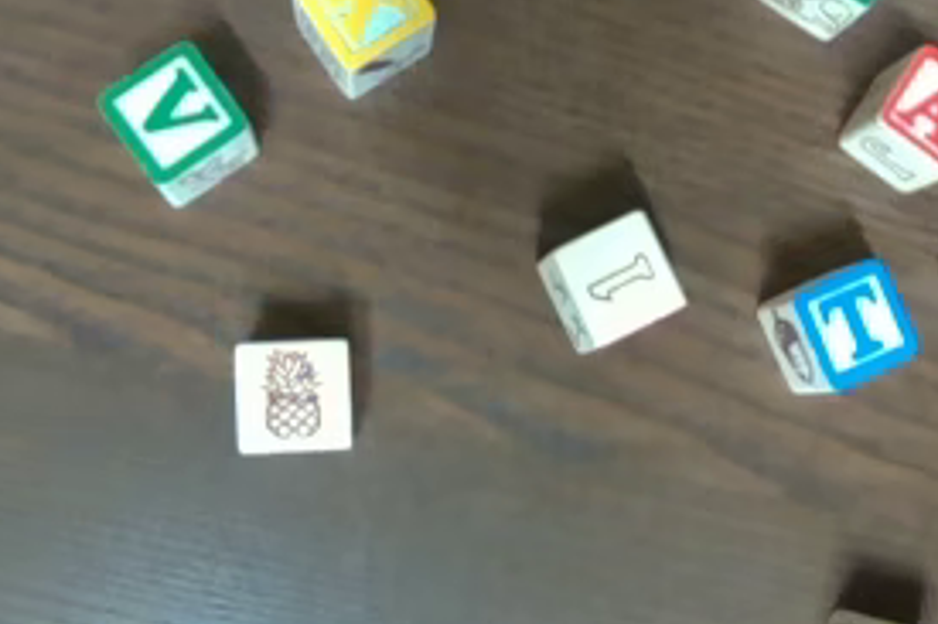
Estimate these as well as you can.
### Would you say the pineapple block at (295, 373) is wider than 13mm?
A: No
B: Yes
B: Yes

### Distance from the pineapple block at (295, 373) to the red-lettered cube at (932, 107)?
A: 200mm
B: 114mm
A: 200mm

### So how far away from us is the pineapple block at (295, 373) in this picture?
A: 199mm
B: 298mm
B: 298mm

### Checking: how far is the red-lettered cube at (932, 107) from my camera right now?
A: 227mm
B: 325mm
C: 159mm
B: 325mm

